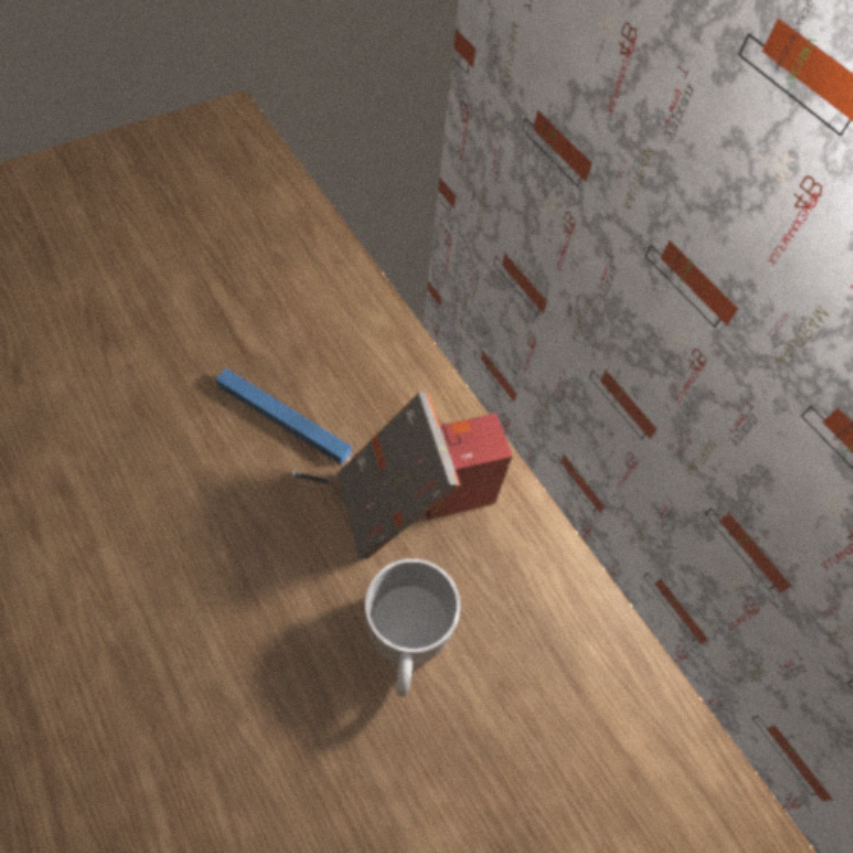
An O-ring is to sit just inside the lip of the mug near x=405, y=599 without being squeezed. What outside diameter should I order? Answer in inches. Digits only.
3
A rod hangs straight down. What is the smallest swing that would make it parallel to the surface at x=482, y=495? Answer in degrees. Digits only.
0
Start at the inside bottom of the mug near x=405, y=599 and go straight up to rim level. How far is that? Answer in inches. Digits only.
2
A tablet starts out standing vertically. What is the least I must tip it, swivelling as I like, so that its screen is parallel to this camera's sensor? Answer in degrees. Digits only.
59
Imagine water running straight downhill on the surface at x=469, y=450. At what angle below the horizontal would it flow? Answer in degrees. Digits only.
0
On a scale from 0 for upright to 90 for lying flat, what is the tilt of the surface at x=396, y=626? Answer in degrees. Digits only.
90
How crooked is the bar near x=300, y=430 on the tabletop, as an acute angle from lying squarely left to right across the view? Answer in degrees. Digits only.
33
